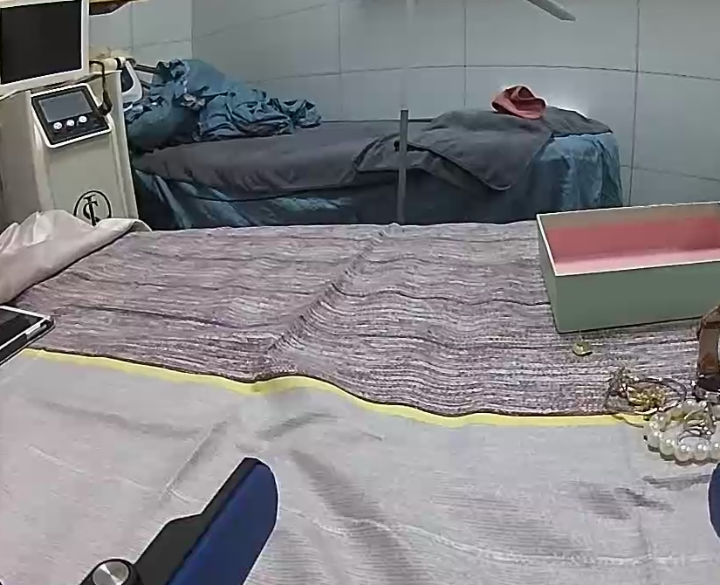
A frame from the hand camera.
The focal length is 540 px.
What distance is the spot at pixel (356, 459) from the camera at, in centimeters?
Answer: 27.7 cm
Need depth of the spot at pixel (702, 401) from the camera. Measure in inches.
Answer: 10.3 in
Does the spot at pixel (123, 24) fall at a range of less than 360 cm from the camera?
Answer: yep
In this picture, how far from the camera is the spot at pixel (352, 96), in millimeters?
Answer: 2038 mm
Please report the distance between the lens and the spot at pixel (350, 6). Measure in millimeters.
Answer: 1909 mm
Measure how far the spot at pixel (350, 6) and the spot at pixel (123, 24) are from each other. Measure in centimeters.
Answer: 129.7 cm
